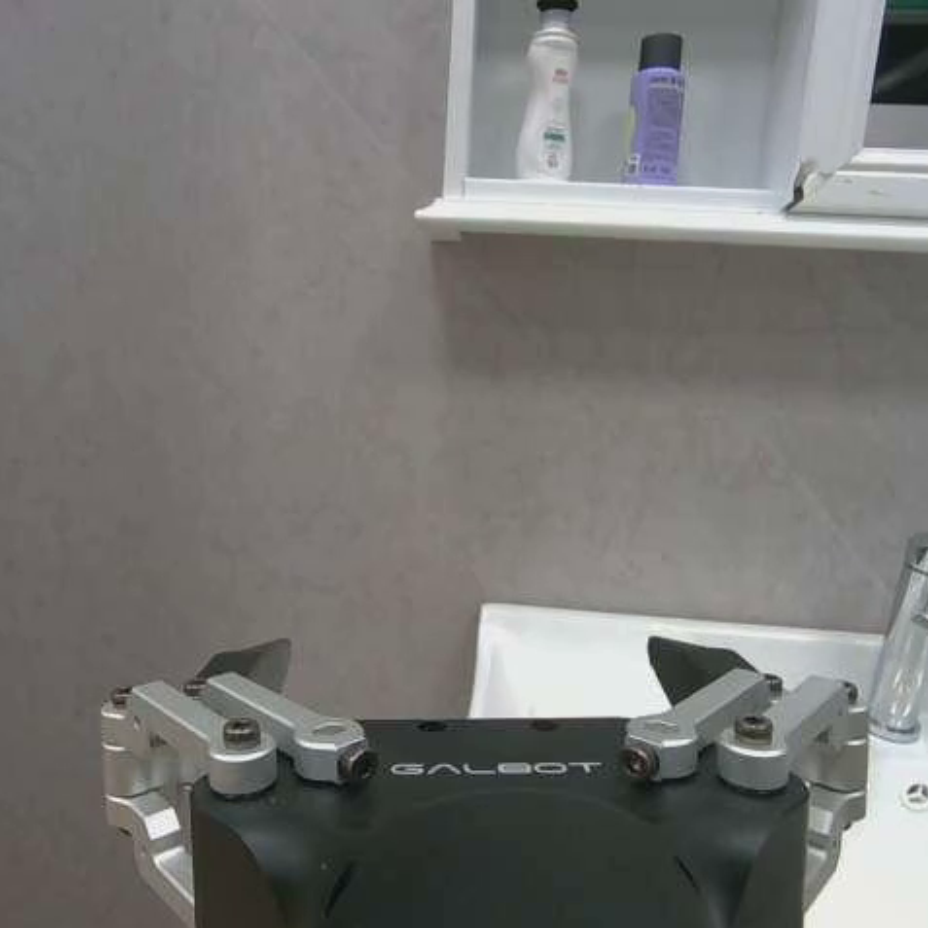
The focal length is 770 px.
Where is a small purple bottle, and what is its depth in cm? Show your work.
Pixel: (658, 86)
Endpoints: (632, 107), (681, 111)
Apparent span = sqrt((681 - 632)**2 + (111 - 107)**2) = 49 px
Actual span ~ 4.0 cm
Distance from the camera = focal length * actual span / apparent span = 770 * 4.0 / 49 = 62.9 cm
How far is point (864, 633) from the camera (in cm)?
77.0
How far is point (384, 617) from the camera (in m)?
0.82
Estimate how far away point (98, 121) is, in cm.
73.9
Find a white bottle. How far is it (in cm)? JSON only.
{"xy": [541, 156], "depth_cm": 64.0}
